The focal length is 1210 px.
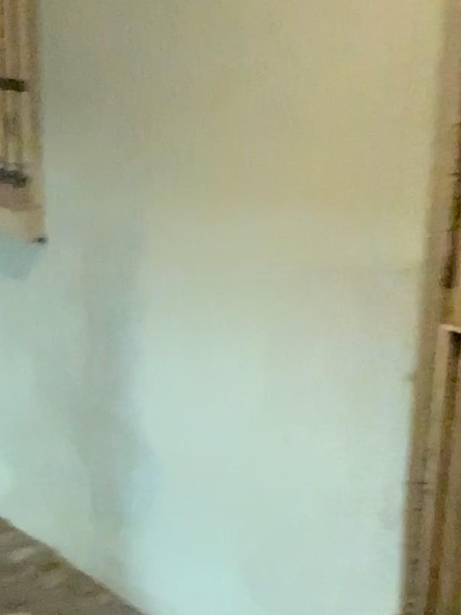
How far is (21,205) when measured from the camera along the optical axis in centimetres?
364

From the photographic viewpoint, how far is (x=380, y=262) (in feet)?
7.18

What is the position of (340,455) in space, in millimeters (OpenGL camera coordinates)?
(214, -289, -2351)

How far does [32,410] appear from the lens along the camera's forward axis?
12.1 ft

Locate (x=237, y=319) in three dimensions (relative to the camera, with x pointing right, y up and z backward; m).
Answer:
(0.02, -0.03, -2.63)

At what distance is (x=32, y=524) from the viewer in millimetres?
3717

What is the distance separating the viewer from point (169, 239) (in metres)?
2.86

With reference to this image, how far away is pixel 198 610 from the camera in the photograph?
9.45 ft

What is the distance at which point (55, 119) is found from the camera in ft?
11.0

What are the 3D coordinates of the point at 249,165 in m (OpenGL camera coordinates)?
(0.04, 0.29, -2.53)

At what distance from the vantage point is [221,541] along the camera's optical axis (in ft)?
9.08

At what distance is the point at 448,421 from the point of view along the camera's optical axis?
7.03ft
